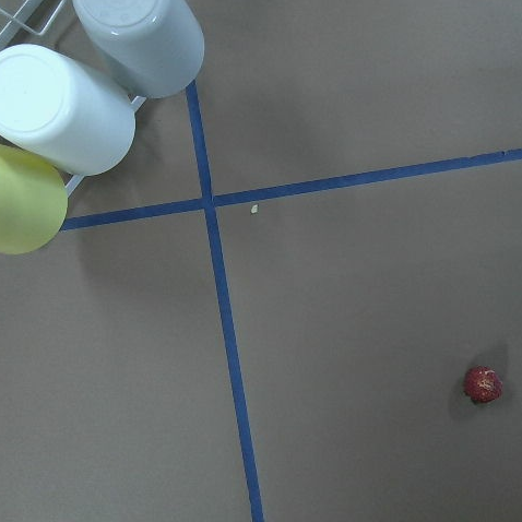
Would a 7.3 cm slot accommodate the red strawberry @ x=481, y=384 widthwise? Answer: yes
